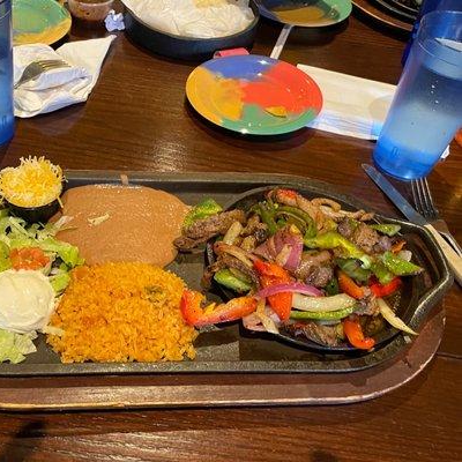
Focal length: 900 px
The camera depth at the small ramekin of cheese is 28.2 inches.
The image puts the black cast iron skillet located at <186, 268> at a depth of 28.5 inches.
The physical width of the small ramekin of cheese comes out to 2.1 inches.
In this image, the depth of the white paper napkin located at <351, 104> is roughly 35.1 inches.
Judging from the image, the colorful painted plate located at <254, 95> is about 5.3 inches long.
